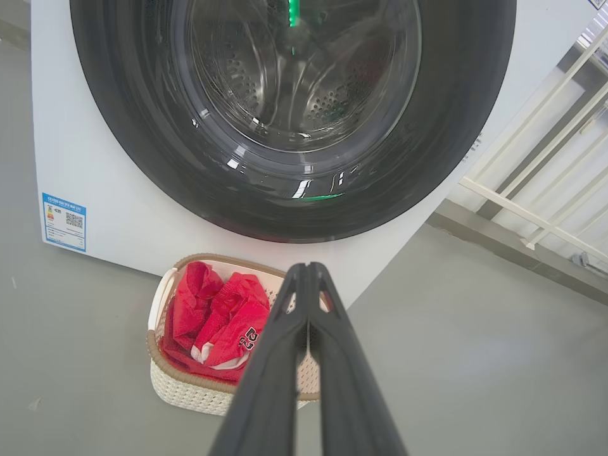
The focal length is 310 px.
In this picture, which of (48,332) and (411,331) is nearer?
(48,332)

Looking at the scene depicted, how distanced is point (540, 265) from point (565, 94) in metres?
0.815

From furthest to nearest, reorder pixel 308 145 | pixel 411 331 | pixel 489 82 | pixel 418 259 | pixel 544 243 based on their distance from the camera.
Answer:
1. pixel 544 243
2. pixel 418 259
3. pixel 411 331
4. pixel 308 145
5. pixel 489 82

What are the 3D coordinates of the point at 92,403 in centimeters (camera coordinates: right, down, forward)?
(-28.5, 23.6, 41.1)

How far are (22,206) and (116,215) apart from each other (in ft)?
0.822

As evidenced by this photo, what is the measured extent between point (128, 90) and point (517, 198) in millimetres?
1802

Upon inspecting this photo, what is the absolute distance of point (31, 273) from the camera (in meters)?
0.501

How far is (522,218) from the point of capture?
1.635 meters

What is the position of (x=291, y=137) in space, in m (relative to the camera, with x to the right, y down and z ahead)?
(-0.018, -0.137, 0.466)

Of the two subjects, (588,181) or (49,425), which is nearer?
(49,425)

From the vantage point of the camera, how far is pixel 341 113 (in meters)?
0.443

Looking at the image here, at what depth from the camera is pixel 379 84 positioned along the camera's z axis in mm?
403

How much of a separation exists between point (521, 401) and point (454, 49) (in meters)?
0.886

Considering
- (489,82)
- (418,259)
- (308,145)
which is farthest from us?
(418,259)

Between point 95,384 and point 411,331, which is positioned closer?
point 95,384

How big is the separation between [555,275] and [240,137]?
1.827 m

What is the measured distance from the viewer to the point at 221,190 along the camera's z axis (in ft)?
1.440

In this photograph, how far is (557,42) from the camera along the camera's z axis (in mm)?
353

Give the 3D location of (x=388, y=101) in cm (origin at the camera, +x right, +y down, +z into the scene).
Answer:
(11.3, -16.7, 40.4)

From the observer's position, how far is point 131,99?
1.179 ft

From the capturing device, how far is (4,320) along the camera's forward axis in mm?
436

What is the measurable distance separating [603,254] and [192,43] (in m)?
2.308

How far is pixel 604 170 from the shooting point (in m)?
1.400
